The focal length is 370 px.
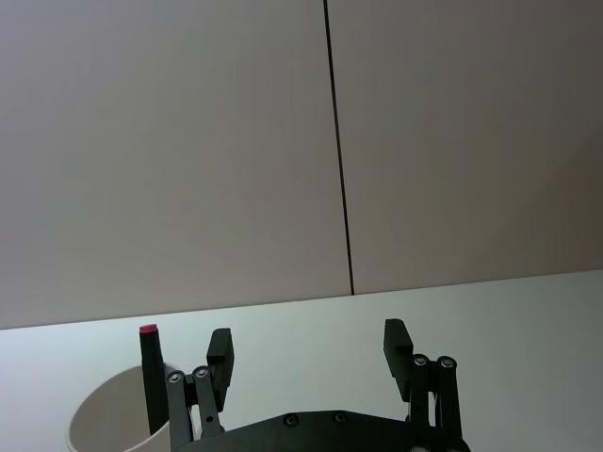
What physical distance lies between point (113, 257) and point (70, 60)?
0.28 metres

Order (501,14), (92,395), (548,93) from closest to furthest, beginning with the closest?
1. (92,395)
2. (501,14)
3. (548,93)

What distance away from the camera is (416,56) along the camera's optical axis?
0.43 meters

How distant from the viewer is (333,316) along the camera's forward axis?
1.751ft

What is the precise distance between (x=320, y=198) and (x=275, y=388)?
0.25 metres

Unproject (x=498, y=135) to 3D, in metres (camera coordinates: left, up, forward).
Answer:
(-0.251, 0.115, 0.464)

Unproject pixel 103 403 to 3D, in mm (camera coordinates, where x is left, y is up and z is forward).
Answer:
(163, -147, 305)

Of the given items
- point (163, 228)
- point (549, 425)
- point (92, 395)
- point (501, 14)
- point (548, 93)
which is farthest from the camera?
point (163, 228)

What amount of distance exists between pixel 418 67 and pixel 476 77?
0.229 feet

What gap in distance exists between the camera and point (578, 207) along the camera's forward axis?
1.635 feet

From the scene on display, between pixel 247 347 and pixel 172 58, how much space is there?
380mm

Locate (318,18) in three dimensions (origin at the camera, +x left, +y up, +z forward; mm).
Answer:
(-22, 238, 420)

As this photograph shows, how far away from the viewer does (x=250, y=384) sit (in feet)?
1.45

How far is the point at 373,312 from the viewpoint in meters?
0.53

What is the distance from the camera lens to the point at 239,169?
49.8 centimetres

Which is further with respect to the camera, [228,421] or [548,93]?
[548,93]

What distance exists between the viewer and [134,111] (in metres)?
0.47

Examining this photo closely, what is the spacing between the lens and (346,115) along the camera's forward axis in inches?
18.28

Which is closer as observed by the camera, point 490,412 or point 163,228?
point 490,412

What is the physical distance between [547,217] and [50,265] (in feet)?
2.41

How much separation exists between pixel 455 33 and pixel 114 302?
0.62 metres

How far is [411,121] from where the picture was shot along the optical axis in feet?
1.52

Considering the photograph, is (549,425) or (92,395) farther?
(549,425)
